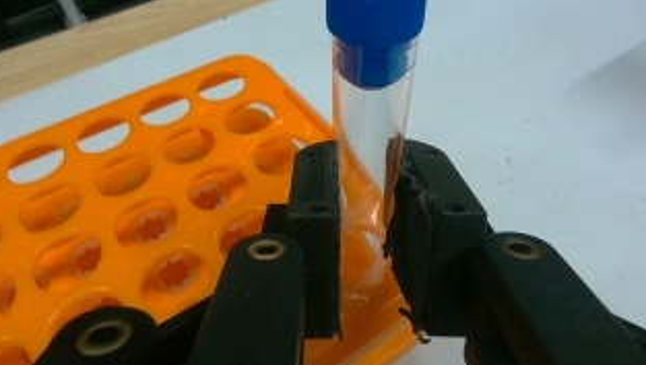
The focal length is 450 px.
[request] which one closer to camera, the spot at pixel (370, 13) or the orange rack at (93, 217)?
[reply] spot at pixel (370, 13)
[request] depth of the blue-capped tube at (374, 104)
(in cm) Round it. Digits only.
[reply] 7
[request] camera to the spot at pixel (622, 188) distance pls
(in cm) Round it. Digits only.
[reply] 19
